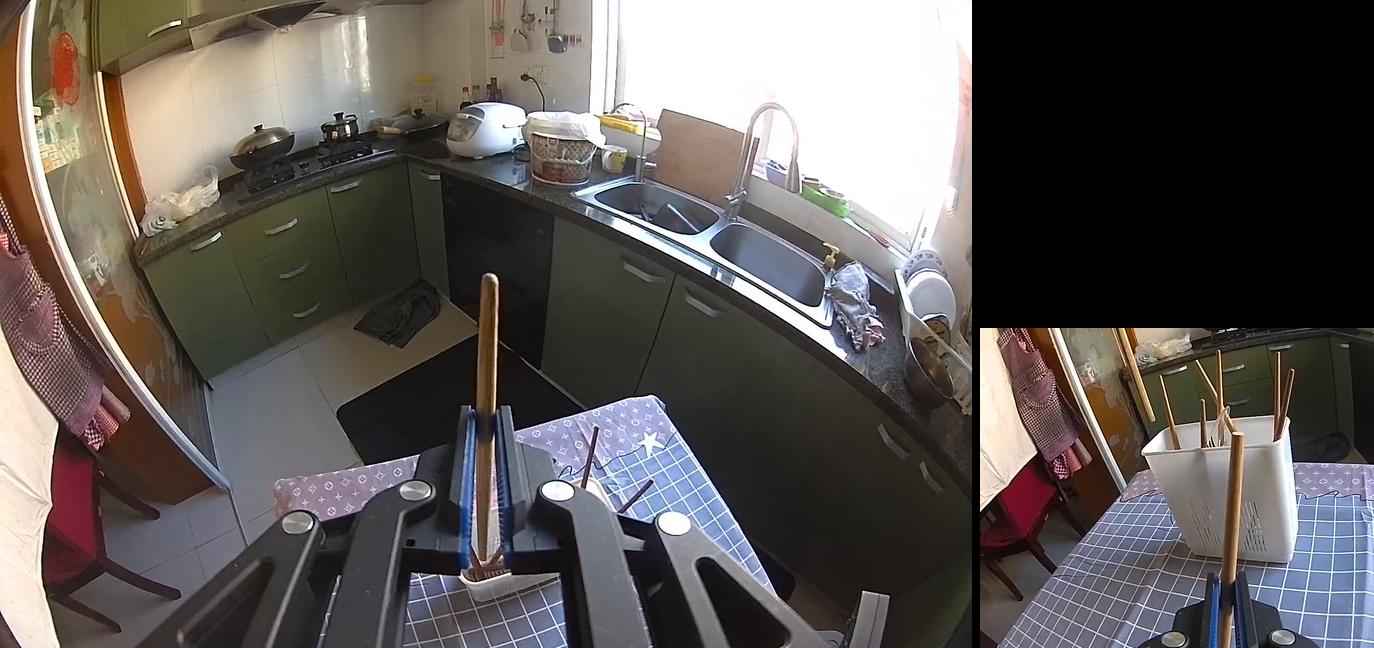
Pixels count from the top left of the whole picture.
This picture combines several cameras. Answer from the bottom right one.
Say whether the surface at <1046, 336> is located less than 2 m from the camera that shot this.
Yes
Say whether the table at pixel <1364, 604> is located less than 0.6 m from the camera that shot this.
Yes
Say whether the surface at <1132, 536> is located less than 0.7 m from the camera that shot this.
Yes
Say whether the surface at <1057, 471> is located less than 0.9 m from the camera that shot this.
No
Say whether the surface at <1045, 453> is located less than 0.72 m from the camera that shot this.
No
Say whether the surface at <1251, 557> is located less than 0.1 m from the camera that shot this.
No
